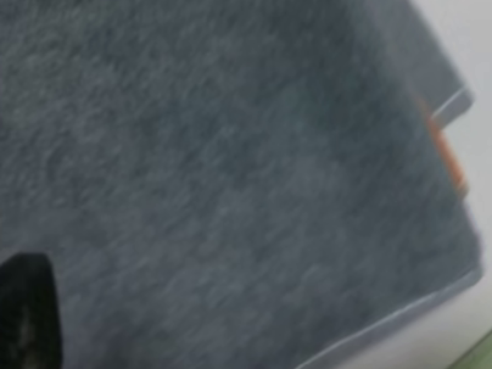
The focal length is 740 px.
Aligning the TCP with the grey towel at (169, 105) requires a shift to the left.
